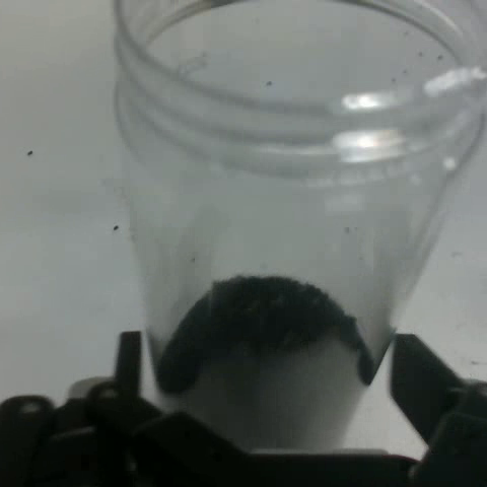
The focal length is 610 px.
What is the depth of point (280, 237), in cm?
29.3
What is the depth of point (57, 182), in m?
0.337
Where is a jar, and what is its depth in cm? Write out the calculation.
Pixel: (269, 217)
Opposite edges: (131, 224), (439, 224)
Size in the image = 439 - 131 = 308 px
Real size: about 15.3 cm
Distance from the camera = focal length * real size / size in the image = 610 * 15.3 / 308 = 30.3 cm
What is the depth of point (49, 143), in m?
0.358
